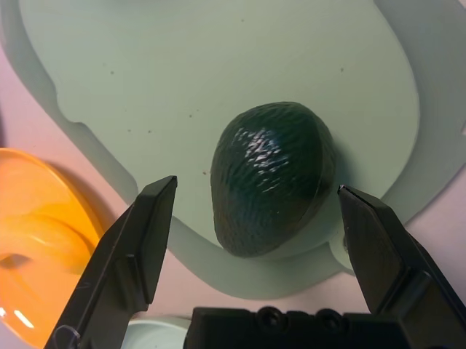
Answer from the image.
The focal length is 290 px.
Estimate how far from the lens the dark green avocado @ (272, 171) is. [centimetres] Around 11.2 centimetres.
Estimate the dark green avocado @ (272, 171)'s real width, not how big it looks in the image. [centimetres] Around 5.5 centimetres.
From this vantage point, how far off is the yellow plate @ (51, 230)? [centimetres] Around 24.3 centimetres.
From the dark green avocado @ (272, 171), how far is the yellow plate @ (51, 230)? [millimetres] Around 220 millimetres.
